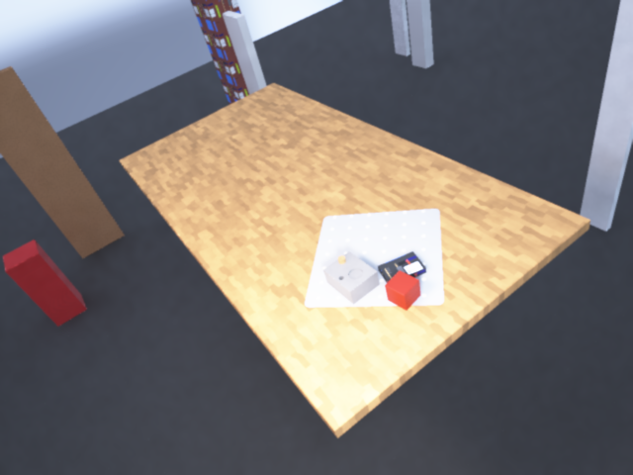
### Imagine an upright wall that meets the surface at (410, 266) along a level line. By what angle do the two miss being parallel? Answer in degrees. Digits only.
89

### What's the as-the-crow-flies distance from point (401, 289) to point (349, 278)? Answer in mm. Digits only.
111

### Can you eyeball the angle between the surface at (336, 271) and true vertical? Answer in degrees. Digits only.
89

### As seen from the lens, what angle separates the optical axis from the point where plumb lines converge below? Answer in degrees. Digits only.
50

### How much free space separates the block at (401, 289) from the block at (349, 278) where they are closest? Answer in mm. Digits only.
39

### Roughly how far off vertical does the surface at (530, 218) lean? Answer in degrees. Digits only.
90

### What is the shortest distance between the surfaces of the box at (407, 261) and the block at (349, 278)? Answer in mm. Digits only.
14

